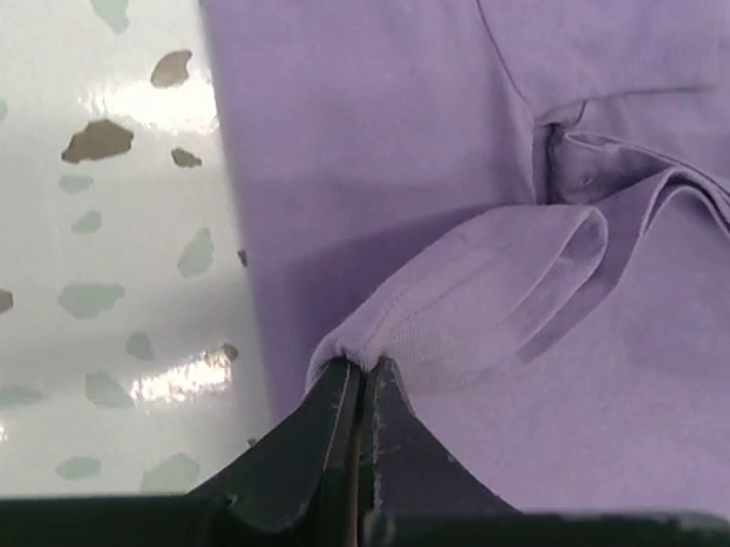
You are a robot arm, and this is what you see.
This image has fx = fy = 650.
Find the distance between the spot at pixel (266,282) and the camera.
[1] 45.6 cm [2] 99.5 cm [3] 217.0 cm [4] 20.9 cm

4

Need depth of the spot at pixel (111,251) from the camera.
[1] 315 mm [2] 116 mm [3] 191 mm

3

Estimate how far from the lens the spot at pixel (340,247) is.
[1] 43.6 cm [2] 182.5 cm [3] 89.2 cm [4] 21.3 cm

4

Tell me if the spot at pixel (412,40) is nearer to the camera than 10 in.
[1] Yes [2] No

1

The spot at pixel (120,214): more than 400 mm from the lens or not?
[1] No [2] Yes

1

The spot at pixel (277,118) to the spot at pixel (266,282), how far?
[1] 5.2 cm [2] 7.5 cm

1

